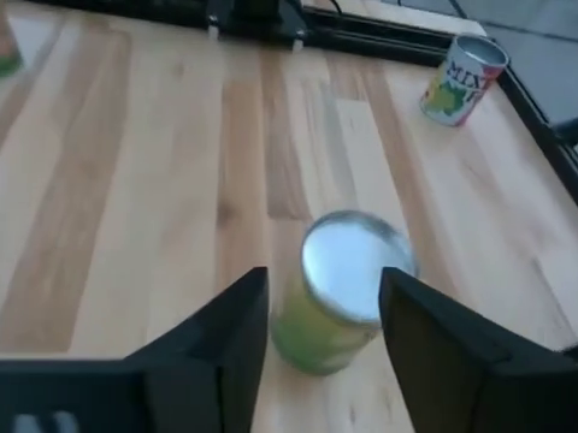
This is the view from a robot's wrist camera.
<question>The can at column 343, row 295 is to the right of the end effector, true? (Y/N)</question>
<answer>Y</answer>
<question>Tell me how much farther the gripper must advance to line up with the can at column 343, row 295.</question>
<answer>about 8.2 centimeters</answer>
